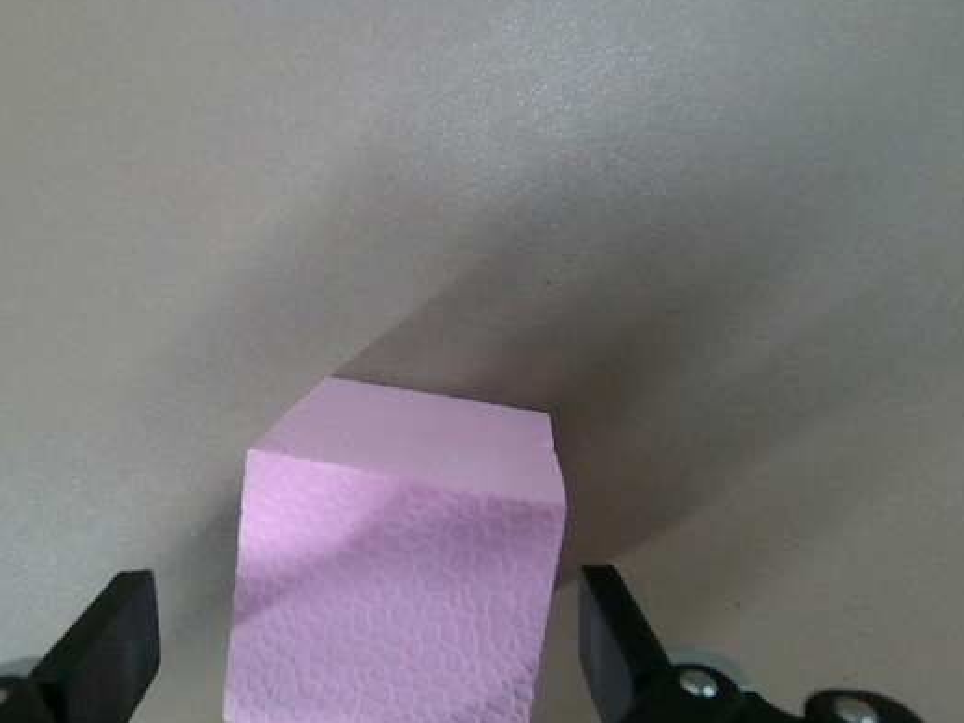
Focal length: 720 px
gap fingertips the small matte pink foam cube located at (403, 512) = 36 millimeters
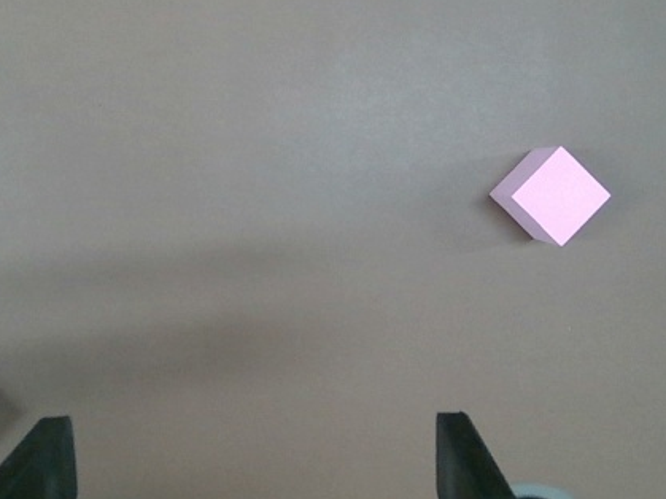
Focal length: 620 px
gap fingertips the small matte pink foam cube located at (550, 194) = 419 millimeters
